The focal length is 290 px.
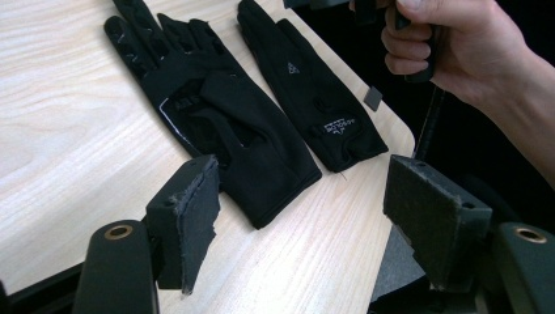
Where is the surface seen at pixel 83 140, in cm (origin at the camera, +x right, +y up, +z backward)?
(-11.7, 1.0, -17.0)

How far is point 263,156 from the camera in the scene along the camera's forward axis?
0.718ft

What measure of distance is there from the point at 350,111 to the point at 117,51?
0.22 m

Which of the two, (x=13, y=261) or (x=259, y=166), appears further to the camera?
(x=259, y=166)

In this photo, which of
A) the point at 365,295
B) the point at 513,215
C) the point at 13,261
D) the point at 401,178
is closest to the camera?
the point at 401,178

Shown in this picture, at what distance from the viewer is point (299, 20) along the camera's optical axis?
0.37 metres

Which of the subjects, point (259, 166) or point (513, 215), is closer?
point (259, 166)

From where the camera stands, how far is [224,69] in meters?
0.24

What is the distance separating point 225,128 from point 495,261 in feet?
0.60

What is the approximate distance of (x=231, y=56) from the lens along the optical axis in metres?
0.26

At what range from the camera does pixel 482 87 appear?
23.6cm

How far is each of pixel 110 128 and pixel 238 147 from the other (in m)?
0.09

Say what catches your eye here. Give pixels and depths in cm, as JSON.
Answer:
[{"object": "black gloves", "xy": [216, 124], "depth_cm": 21.6}]

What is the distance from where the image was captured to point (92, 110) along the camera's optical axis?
0.18 metres

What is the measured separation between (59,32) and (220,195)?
15.8 centimetres

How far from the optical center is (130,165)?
0.18 meters

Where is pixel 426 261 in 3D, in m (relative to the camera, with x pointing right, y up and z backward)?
(0.043, -0.030, -0.081)

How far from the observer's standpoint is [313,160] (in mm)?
238
